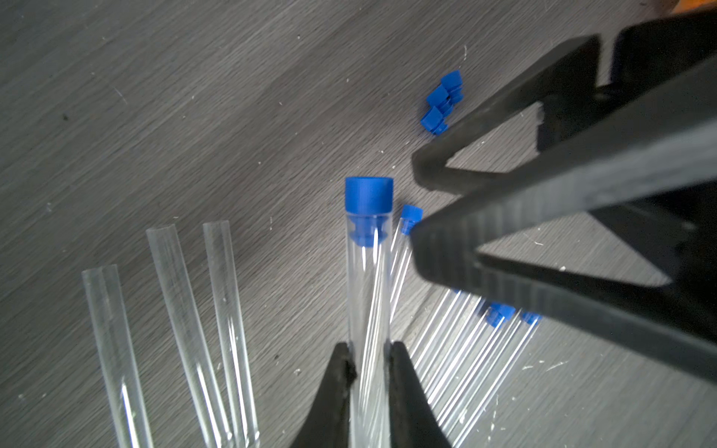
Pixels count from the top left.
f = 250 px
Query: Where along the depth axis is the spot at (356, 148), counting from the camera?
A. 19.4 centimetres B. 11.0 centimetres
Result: A.
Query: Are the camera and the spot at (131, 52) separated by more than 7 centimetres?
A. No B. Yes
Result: B.
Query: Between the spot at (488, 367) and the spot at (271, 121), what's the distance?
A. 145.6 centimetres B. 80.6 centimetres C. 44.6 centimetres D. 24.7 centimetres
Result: D.
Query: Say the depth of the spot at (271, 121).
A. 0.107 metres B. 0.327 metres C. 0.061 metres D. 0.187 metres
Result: D.
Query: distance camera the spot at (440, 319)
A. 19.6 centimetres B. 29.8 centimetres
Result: A.
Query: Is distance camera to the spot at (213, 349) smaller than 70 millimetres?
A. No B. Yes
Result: A.
